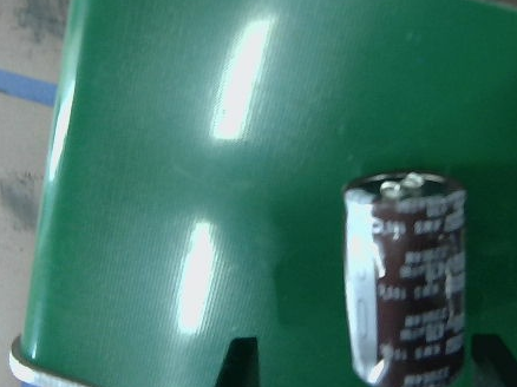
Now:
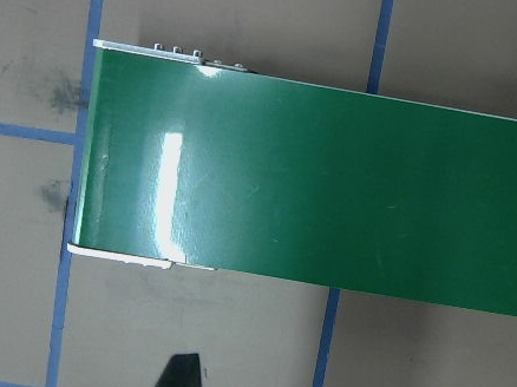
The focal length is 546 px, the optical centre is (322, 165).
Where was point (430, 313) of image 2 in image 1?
out of view
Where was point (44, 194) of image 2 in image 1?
[4, 194]
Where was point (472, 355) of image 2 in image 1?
out of view
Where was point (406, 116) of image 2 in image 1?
out of view
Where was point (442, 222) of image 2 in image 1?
out of view
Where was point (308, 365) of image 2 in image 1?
out of view
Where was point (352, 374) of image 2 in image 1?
out of view
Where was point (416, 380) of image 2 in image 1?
out of view
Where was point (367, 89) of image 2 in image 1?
out of view
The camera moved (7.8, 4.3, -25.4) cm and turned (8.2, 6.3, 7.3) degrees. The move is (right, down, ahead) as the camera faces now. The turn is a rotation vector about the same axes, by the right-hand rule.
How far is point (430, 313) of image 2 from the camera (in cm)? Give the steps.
In image 1: out of view, so can't triangulate
Depth ≈ 49.8 cm
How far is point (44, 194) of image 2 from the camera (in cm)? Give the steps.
In image 1: (4, 194)
Lens distortion: small
Without the rotation = (4, 194) rotated by (-8.2, -6.3, -7.3) degrees = (-79, 327)
Parallax in y = 327 - 194 = 133 px
Pixels from centre = 327 - 165 = 162 px
Depth = (focal length * move down - pixels from centre * move ahead) / parallax = (546 * 4.3 - 162 * (-25.4)) / 133 = (2347.8 - (-4114.8)) / 133 = 6462.6 / 133 = 48.6 cm
